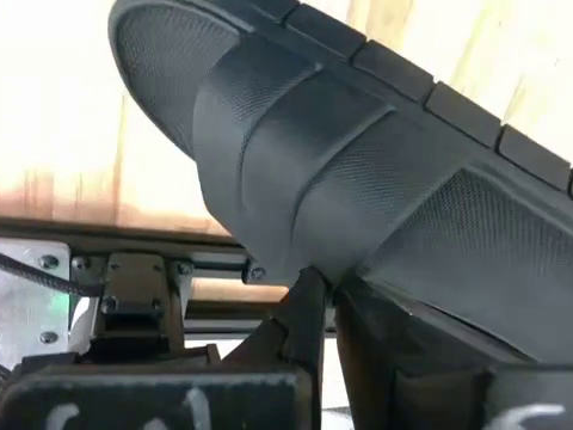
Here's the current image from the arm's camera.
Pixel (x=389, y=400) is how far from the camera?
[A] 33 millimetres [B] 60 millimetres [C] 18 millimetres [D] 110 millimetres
B
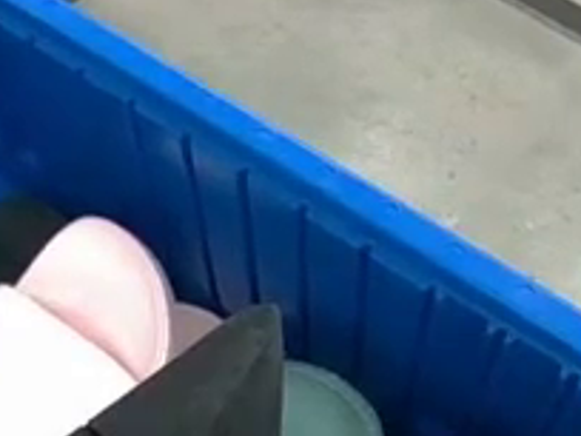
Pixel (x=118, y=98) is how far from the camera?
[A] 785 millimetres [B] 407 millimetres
B
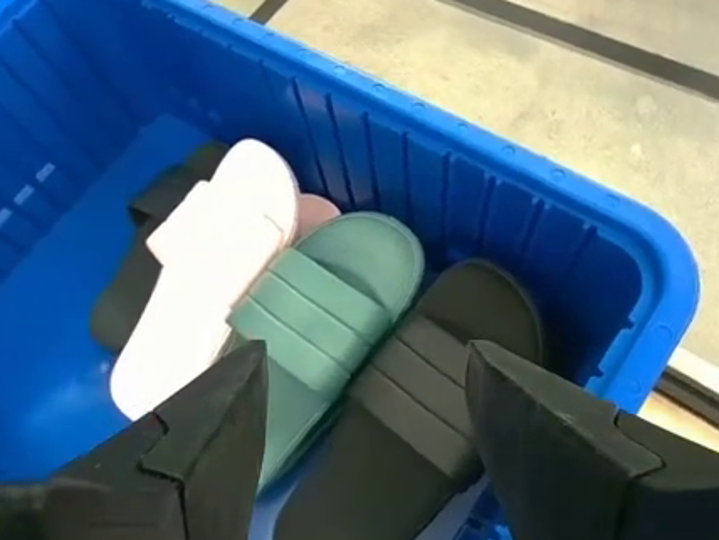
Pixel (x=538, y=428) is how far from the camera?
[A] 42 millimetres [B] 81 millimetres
B
